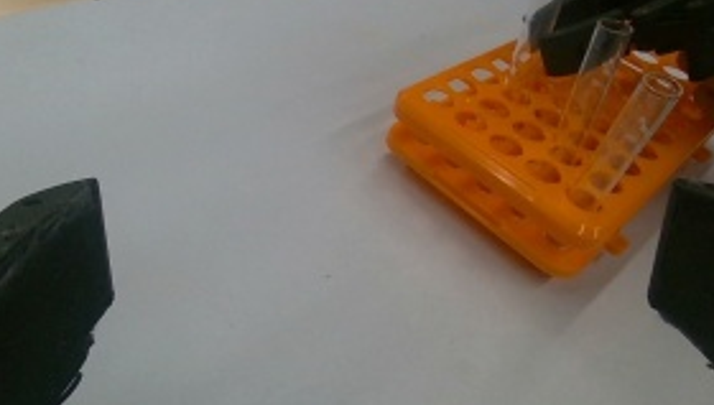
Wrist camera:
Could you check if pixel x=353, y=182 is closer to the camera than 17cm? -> no
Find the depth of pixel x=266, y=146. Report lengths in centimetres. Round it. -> Approximately 32cm.
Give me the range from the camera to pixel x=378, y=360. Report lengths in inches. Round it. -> I'd estimate 9in.
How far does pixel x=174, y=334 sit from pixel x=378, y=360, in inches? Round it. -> Approximately 3in.
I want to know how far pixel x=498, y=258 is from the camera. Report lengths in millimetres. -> About 295mm from the camera.
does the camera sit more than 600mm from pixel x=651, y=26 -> no
